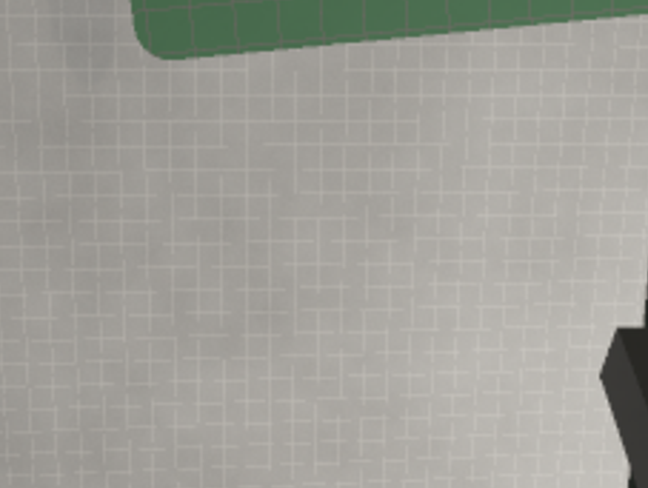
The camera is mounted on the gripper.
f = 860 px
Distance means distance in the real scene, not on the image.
Let me check the distance from the spot at pixel (395, 469) to the spot at pixel (284, 463).
Roughly 0.042m
From where this photo was taken, how far away is the spot at pixel (615, 241)?
Roughly 0.318m
Estimate how far from the lens the spot at pixel (204, 343) is.
Roughly 0.307m
